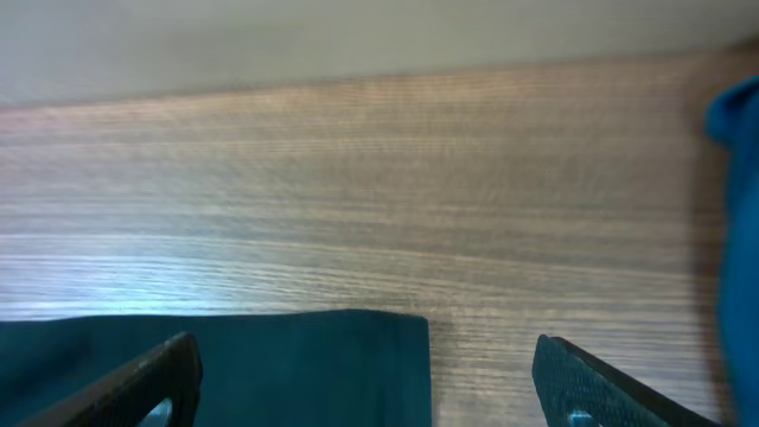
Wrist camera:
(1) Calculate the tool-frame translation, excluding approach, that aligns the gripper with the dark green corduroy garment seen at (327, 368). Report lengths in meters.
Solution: left by 0.02 and down by 0.07
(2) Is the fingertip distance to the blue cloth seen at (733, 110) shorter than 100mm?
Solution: No.
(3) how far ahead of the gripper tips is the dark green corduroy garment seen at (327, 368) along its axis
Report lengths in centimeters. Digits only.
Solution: 6
